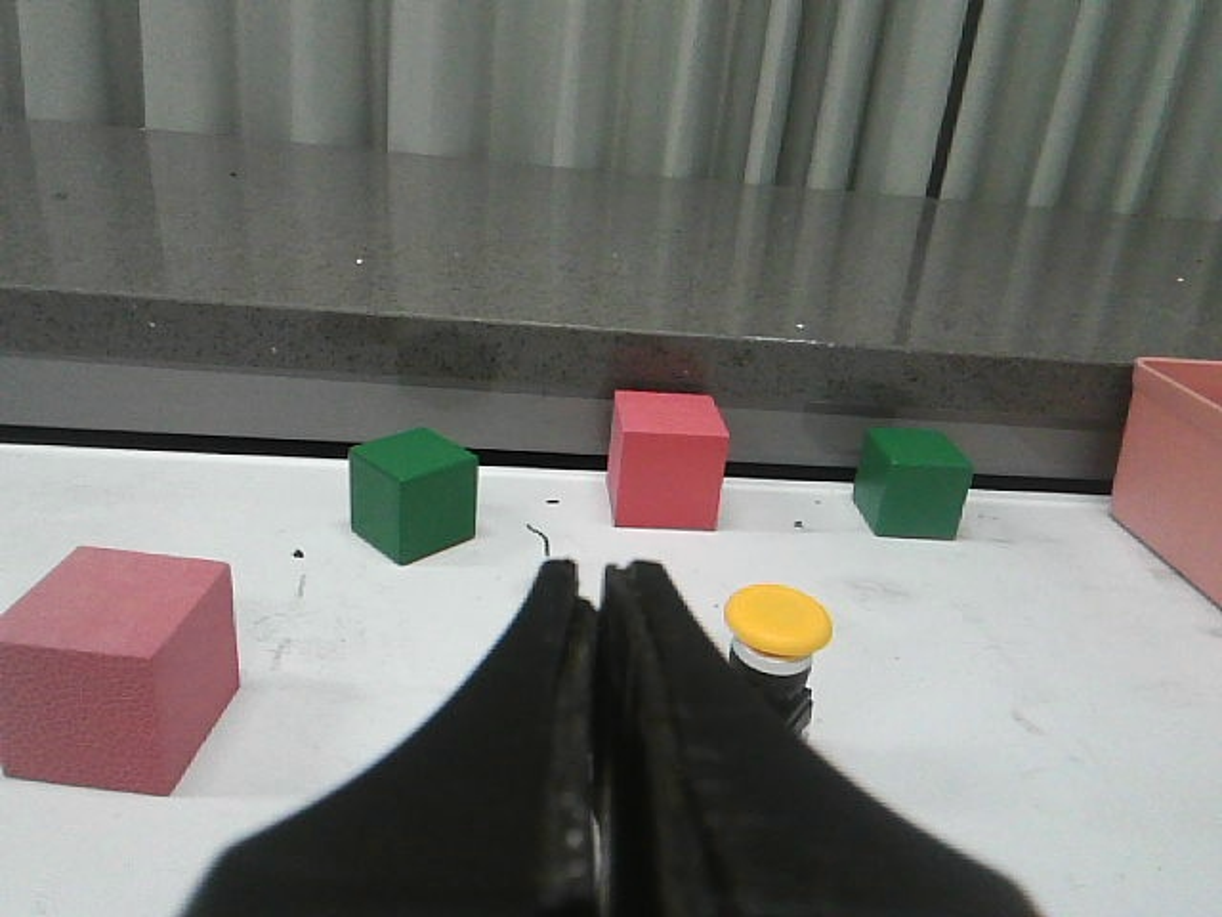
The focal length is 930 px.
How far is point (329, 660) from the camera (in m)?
0.403
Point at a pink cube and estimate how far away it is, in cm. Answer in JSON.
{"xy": [121, 644], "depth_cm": 31.2}
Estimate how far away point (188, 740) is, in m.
0.339
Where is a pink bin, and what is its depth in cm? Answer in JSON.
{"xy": [1169, 476], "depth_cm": 54.0}
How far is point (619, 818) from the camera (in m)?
0.092
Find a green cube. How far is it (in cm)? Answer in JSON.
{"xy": [409, 478], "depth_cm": 46.2}
